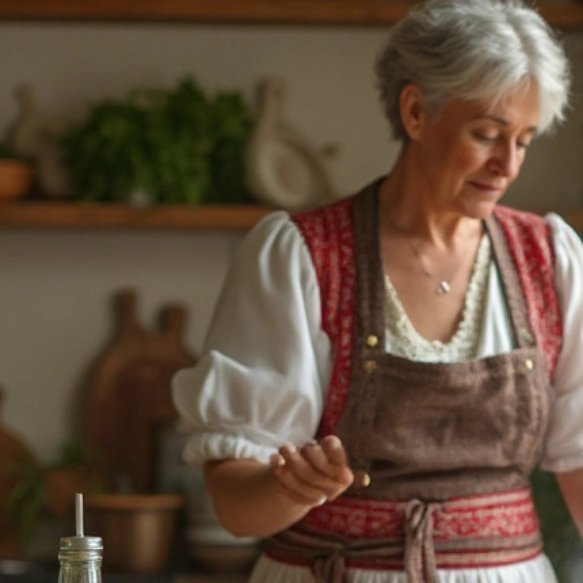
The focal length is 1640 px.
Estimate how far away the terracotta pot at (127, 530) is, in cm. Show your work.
Edges: (86, 529), (176, 529)
Physical size ≈ 22.3 cm
Apparent size = 176 - 86 = 90 px
Distance from the camera = focal length · physical size / apparent size = 1640 · 22.3 / 90 = 406.4 cm
